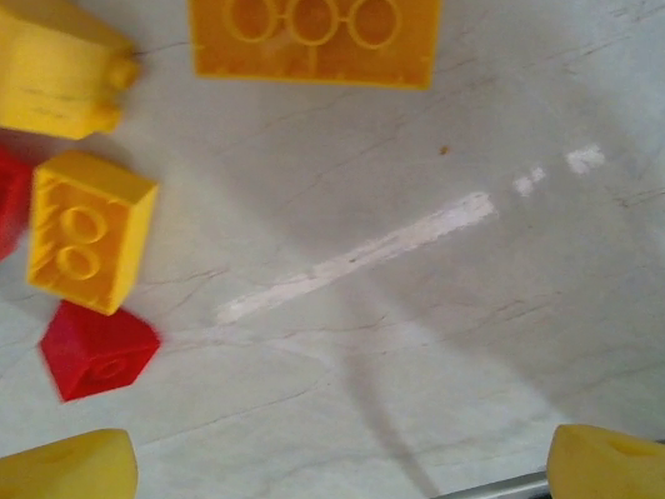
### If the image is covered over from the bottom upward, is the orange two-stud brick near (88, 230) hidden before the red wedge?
No

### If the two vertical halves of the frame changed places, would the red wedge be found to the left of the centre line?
No

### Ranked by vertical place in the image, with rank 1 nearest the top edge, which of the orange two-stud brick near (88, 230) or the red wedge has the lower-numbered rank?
The orange two-stud brick

